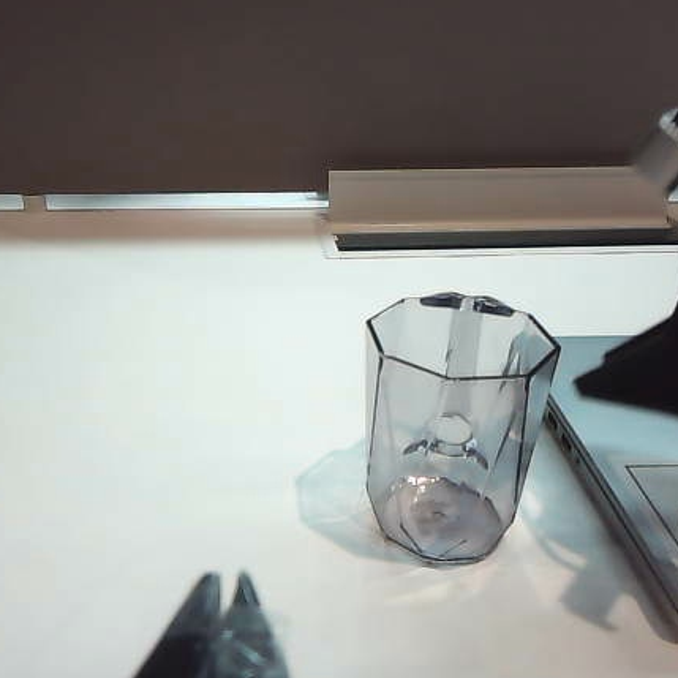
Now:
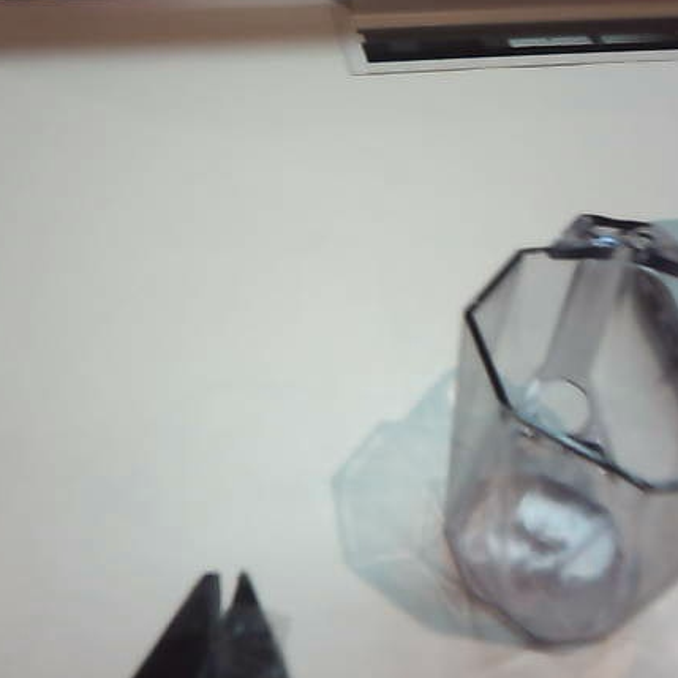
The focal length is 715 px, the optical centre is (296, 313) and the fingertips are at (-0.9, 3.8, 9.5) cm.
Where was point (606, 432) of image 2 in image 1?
[479, 435]
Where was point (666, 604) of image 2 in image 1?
[518, 545]
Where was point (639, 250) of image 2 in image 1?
[476, 302]
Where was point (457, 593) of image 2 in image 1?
[378, 538]
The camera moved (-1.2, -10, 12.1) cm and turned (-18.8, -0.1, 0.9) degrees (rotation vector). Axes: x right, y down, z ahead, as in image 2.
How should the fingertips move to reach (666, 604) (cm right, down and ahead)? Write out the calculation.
Match in image 1: (518, 545)
Lens distortion: small
Corrected for the turn = (518, 545) rotated by (18.8, 0.1, -0.9) degrees = (510, 299)
Shift in y = 299 − 604 = -305 px
Pixels from centre = 299 − 313 = -14 px
Depth = (focal length × move down − pixels from centre × move ahead) / shift = (715 × (-10) − (-14) × 12.1) / (-305) = (-7150 − (-169.4)) / (-305) = -6980.6 / (-305) = 22.9 cm
Right of the camera ≈ 11.7 cm
Down from the camera ≈ 9.3 cm
From the fingertips = (right, down, depth) − fingertips = (11.7, 9.3, 22.9) − (-0.9, 3.8, 9.5) = (12.6, 5.5, 13.4) cm
Between the fingers? no
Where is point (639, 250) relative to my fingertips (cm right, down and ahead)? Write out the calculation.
Match in image 1: (476, 302)
Lens distortion: small
Corrected for the turn = (476, 302) rotated by (18.8, 0.1, -0.9) degrees = (487, 54)
Shift in y = 54 − 250 = -196 px
Pixels from centre = 54 − 313 = -259 px
Depth = (focal length × move down − pixels from centre × move ahead) / shift = (715 × (-10) − (-259) × 12.1) / (-196) = (-7150 − (-3133.9)) / (-196) = -4016.1 / (-196) = 20.5 cm
Right of the camera = (x − centre x) × depth / focal length = (639 − 296) × 20.5 / 715 = 9.8 cm
Down from the camera = (y − centre y) × depth / focal length = (250 − 313) × 20.5 / 715 = -1.8 cm
From the fingertips = (right, down, depth) − fingertips = (9.8, -1.8, 20.5) − (-0.9, 3.8, 9.5) = (10.7, -5.6, 11.0) cm
Between the fingers? no
